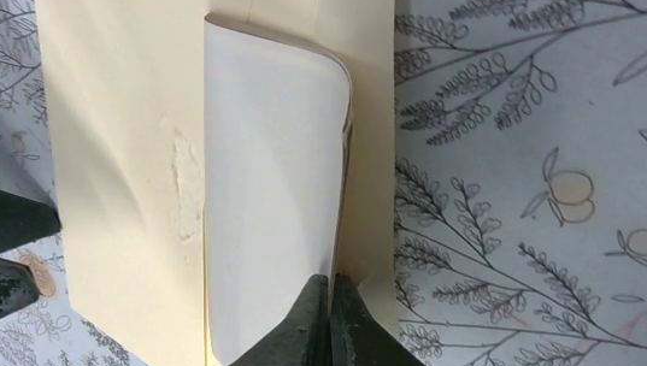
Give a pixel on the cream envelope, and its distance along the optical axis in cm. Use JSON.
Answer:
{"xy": [119, 108], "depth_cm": 18.9}

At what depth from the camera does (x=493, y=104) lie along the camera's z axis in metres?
0.123

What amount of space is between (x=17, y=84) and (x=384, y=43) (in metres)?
0.164

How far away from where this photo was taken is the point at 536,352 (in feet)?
0.465

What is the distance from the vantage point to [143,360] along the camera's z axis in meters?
0.254

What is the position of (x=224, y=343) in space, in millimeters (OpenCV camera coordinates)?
(-40, 65, 208)

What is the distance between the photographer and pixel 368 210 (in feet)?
0.491

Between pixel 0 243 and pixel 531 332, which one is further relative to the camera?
pixel 0 243

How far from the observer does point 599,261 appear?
12.3 centimetres

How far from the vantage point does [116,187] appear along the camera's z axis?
209 mm

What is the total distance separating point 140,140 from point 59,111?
4.3cm

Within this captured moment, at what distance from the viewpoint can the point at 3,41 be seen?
209mm

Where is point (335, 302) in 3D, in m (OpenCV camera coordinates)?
(0.003, 0.027, 0.117)

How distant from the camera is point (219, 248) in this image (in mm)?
187

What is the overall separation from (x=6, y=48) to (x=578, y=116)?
20.8 cm

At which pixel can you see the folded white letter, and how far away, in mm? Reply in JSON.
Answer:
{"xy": [270, 181], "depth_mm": 161}

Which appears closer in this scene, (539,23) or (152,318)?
(539,23)

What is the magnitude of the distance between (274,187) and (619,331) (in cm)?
10.3

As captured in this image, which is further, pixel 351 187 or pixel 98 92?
pixel 98 92
